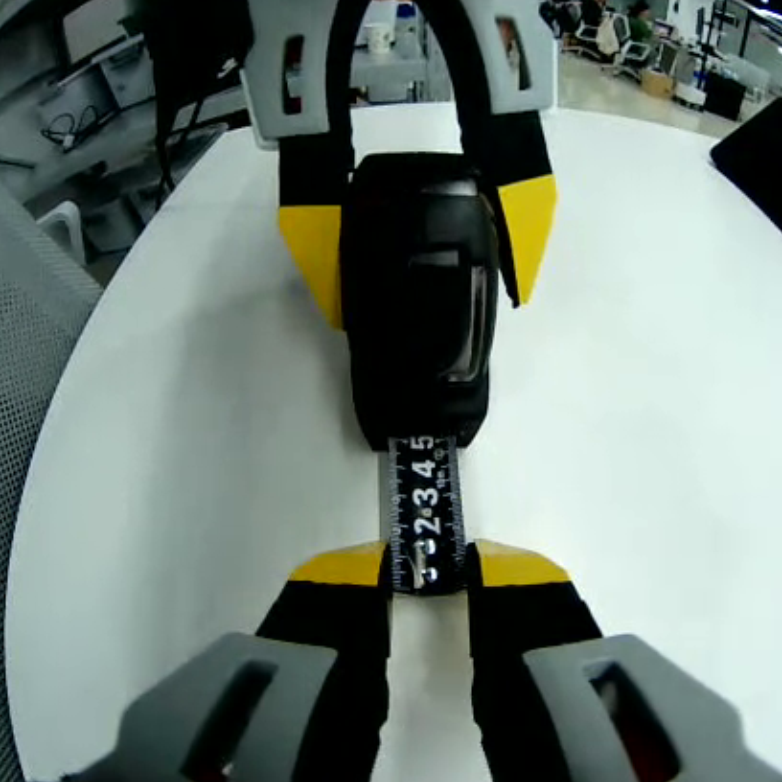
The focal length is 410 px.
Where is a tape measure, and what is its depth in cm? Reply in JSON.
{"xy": [426, 491], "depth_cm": 12.7}
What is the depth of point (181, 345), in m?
0.18
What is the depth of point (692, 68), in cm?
291.3
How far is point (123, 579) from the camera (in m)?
0.11
